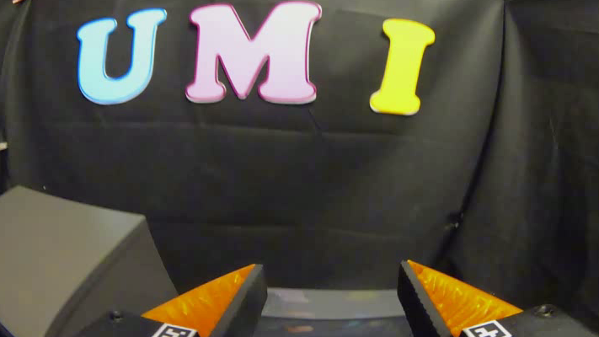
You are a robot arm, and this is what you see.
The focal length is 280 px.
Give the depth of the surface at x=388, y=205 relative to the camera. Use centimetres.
Around 66.0 centimetres
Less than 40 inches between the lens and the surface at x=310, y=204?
Yes
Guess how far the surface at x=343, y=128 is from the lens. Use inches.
Around 22.5 inches
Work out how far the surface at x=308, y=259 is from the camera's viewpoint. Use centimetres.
Around 71.2 centimetres
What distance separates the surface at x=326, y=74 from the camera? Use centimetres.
Around 52.1 centimetres
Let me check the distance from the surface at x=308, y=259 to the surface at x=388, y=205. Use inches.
Around 10.6 inches
